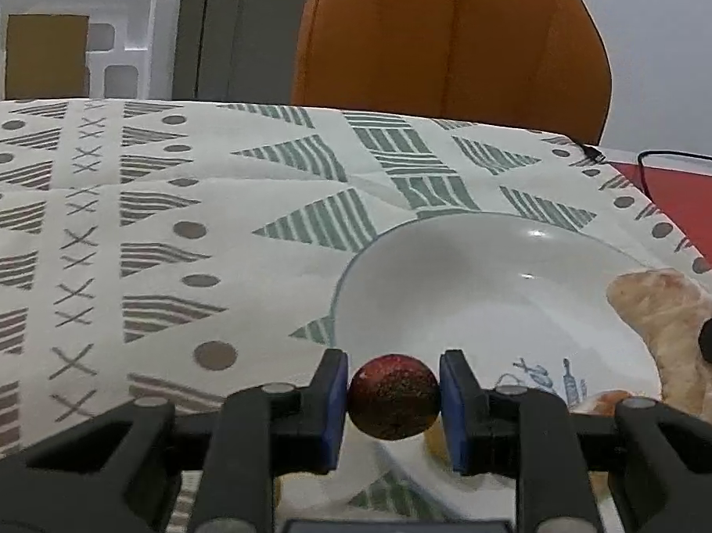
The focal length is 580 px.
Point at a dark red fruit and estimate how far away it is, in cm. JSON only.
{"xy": [395, 396], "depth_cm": 12.6}
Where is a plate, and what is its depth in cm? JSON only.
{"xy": [481, 275], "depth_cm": 31.3}
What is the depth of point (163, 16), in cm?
147.3
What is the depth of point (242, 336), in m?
0.254
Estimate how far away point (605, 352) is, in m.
0.300
